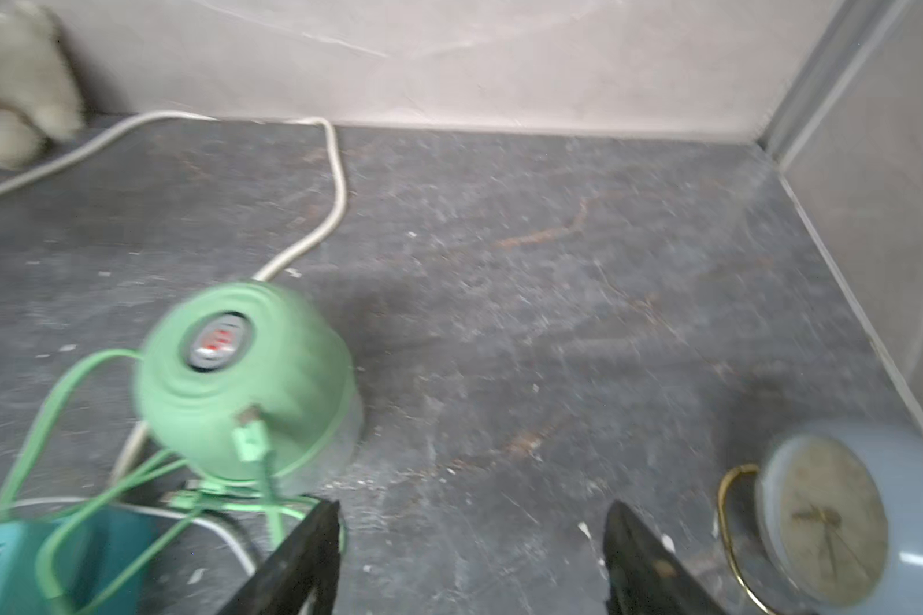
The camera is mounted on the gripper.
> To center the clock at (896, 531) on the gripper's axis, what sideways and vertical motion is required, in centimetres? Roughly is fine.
17 cm to the right, 6 cm down
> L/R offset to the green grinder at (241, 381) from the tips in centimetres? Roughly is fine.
10 cm to the left
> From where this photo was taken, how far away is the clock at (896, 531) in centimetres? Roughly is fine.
~15 cm
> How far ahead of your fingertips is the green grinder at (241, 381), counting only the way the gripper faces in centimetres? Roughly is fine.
~7 cm
